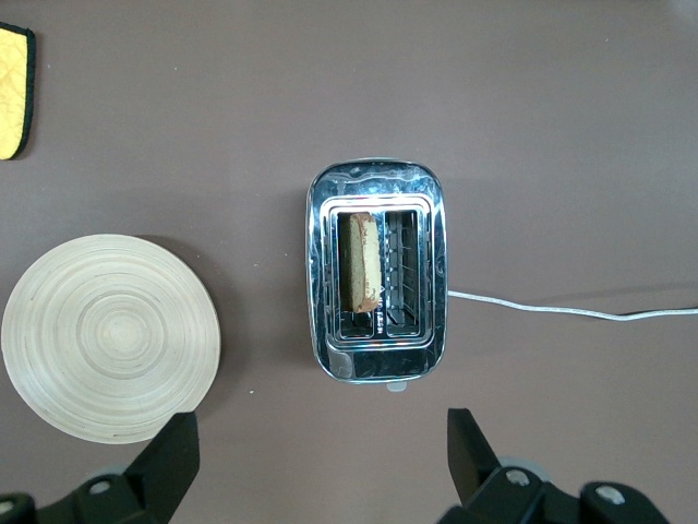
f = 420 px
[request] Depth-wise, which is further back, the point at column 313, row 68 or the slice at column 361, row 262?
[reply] point at column 313, row 68
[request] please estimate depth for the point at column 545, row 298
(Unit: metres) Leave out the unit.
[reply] 0.658
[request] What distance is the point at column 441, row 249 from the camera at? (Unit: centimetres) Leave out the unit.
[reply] 46.5
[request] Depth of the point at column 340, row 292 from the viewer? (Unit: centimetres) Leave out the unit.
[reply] 47.8
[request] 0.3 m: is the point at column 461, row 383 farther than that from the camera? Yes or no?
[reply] Yes
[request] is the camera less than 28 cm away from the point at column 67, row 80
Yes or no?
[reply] No
